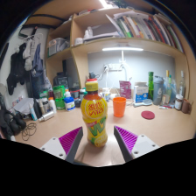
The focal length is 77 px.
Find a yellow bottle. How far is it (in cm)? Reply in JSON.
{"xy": [94, 112], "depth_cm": 16.4}
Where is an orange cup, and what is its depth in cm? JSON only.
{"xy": [119, 107], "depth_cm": 37.5}
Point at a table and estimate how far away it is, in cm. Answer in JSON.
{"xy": [157, 127], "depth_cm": 25.4}
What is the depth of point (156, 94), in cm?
45.3
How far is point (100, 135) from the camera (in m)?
0.19
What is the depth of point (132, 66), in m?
0.70
